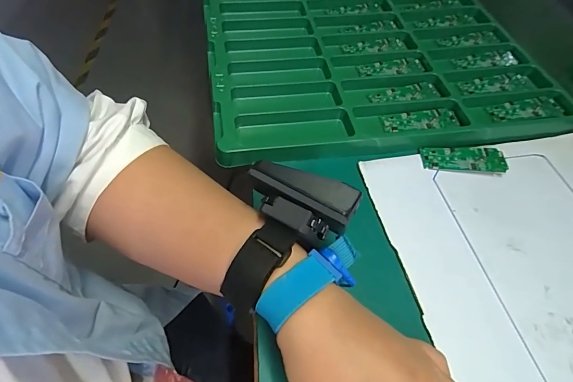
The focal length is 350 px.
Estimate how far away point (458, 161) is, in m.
0.324
